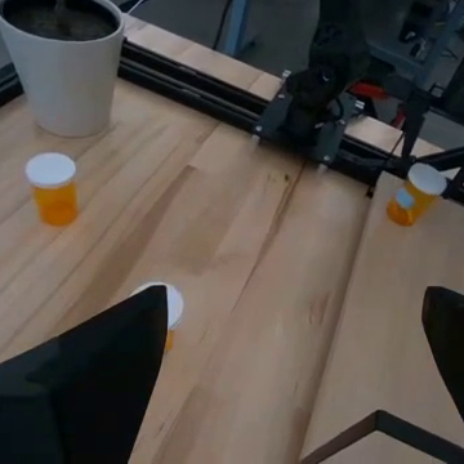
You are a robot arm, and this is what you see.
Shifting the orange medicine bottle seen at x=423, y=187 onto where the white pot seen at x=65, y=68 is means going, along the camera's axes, 40.4 cm left, 12.7 cm up and 3.2 cm back.
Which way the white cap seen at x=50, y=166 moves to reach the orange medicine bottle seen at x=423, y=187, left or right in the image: right.
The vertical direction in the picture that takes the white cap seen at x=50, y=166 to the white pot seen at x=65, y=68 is up.
